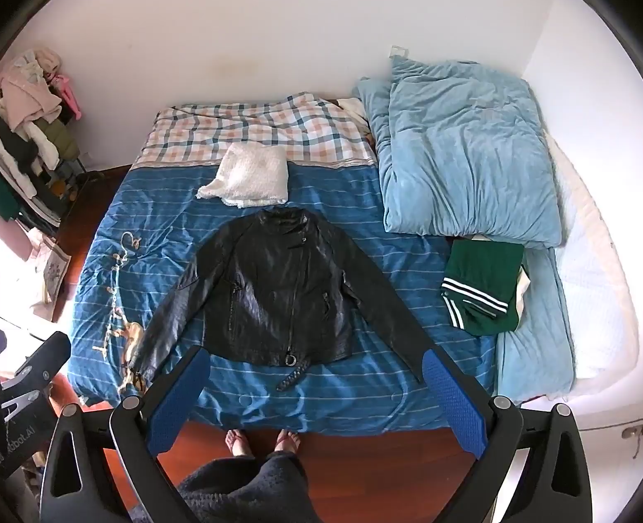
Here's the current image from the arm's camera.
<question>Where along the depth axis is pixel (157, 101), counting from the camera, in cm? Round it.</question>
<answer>Roughly 106 cm.</answer>
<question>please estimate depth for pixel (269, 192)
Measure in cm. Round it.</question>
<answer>I'd estimate 80 cm.</answer>
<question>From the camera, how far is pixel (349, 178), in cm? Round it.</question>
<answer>It's 91 cm away.</answer>
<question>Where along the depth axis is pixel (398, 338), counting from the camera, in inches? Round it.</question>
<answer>Estimated at 25 in.</answer>
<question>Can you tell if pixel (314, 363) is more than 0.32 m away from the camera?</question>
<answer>yep</answer>
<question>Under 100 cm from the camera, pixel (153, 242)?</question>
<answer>yep</answer>
